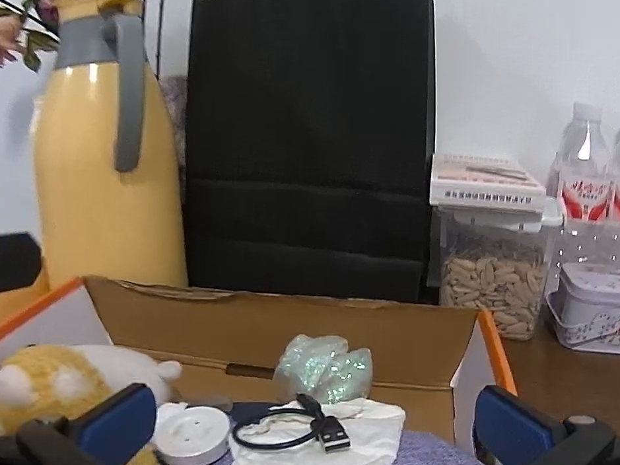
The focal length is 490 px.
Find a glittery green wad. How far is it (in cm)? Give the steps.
Position in the image: (327, 364)
Edge pixels: (275, 367), (372, 371)
Size in pixels = √((372 - 275)² + (371 - 367)²) = 97 px
Real size ≈ 6.3 cm
Depth = focal length × real size / size in pixels = 490 × 6.3 / 97 = 31.8 cm
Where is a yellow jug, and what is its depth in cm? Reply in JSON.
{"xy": [99, 166], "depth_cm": 36.9}
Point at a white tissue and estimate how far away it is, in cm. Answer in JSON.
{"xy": [330, 464], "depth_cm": 19.7}
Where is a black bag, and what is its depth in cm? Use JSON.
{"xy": [310, 127], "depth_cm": 45.4}
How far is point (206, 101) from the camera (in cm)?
47.8
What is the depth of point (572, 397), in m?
0.344
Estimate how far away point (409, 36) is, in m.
0.388
